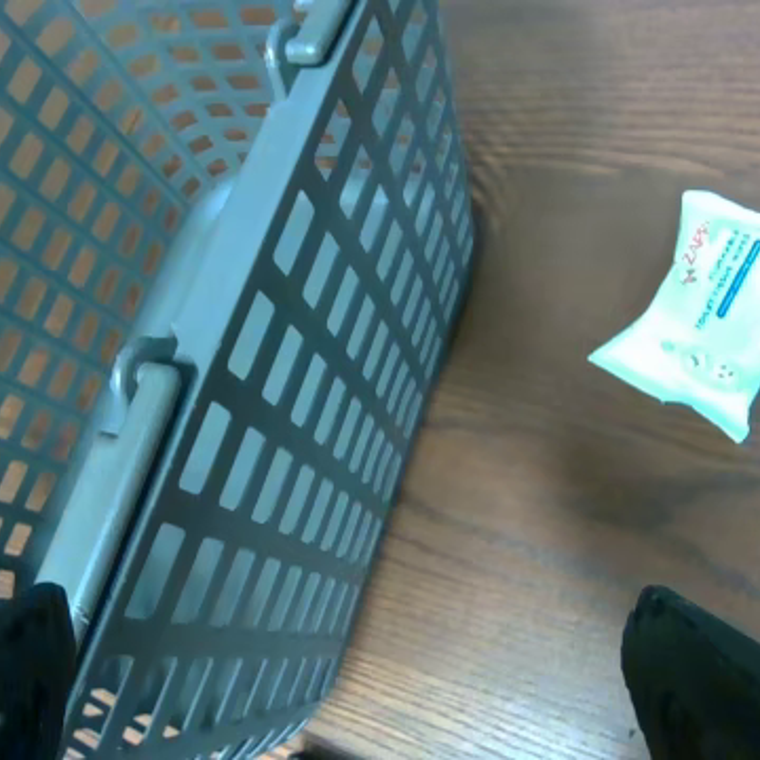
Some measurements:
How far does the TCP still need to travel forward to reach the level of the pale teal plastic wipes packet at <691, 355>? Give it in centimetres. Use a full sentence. The approach-axis offset between the TCP and the pale teal plastic wipes packet at <691, 355> is 26.3 centimetres.
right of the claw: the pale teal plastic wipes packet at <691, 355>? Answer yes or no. yes
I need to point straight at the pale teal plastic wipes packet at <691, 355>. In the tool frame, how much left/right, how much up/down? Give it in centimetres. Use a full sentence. It's 18.6 centimetres right and 7.6 centimetres down in the gripper's frame.
